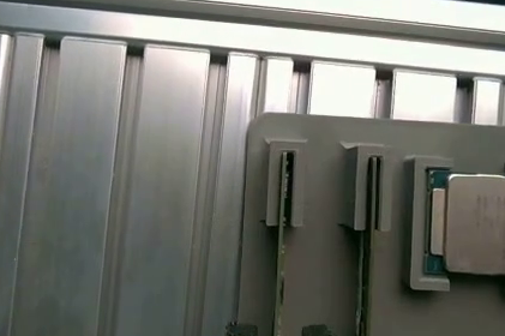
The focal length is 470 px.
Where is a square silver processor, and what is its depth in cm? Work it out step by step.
Location: (488, 215)
Endpoints: (486, 274), (489, 176)
Span in the image = sqrt((489 - 486)^2 + (274 - 176)^2) = 98 px
True span: about 4.2 cm
Depth = focal length * true span / span in the image = 470 * 4.2 / 98 = 20.1 cm
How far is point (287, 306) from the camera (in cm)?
21.1
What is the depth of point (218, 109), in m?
0.22
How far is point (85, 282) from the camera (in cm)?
21.5
